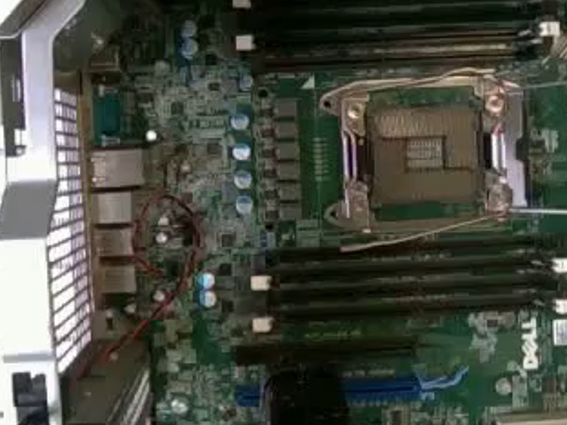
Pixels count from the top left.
Question: Estimate the true distance between the surface at x=386, y=98 and the surface at x=202, y=211. Answer in centimeters. Use a full sentence.
Answer: distance from the surface at x=386, y=98 to the surface at x=202, y=211 is roughly 10.7 cm

Question: More than 20 cm between the camera and the surface at x=220, y=9?
Answer: Yes

Question: Measure the straight-line distance from the surface at x=55, y=15 to the surface at x=71, y=117. Answer in centimeters. Use a full sentence.
Answer: Taking depth into account, the surface at x=55, y=15 and the surface at x=71, y=117 are 9.0 cm apart.

Question: What's the distance to the surface at x=386, y=98 from the camera position? Answer in centimeters. Use a full sentence.
Answer: The camera is separated from the surface at x=386, y=98 by 35.7 cm.

Question: Who is nearer to the camera, the surface at x=71, y=117 or the surface at x=55, y=15? Use a full sentence.
Answer: Comparing the surface at x=71, y=117 with the surface at x=55, y=15, the nearer to the camera is the surface at x=55, y=15.

